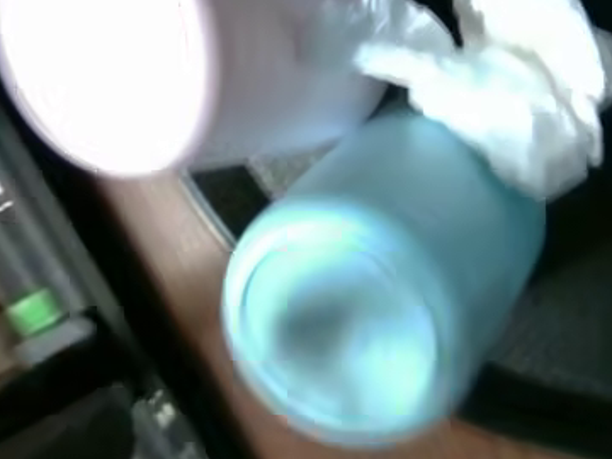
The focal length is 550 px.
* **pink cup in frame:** 1
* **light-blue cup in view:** 1
